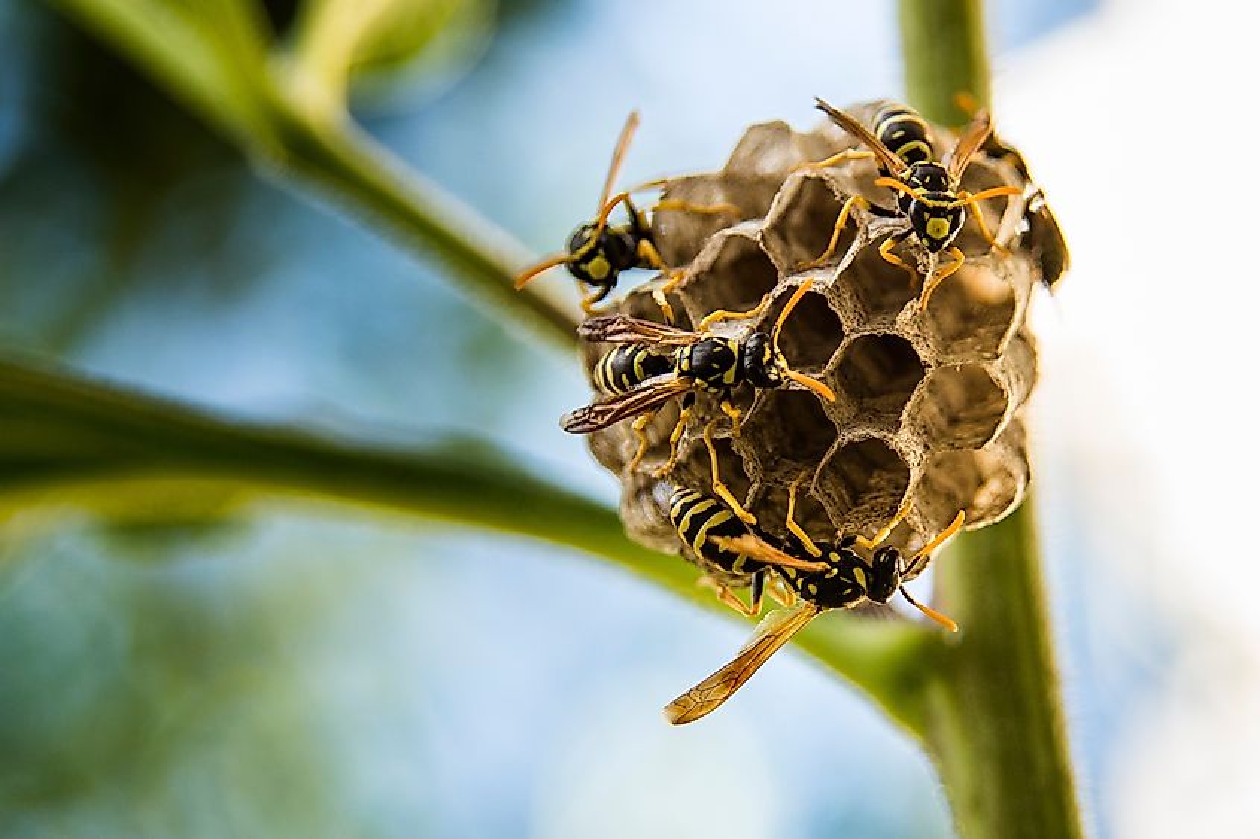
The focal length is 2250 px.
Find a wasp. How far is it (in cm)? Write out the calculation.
Pixel: (814, 601)
Opposite edges: (665, 708), (961, 514)
Apparent span = sqrt((961 - 665)^2 + (708 - 514)^2) = 354 px
Real span ≈ 1.9 cm
Depth = focal length * real span / apparent span = 2250 * 1.9 / 354 = 12.1 cm
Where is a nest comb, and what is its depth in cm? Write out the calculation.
Pixel: (846, 342)
Opposite edges: (671, 181), (1007, 511)
Apparent span = sqrt((1007 - 671)^2 + (511 - 181)^2) = 471 px
Real span ≈ 2.6 cm
Depth = focal length * real span / apparent span = 2250 * 2.6 / 471 = 12.4 cm
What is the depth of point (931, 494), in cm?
12.3
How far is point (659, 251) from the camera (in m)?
0.134
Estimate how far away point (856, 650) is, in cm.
12.6
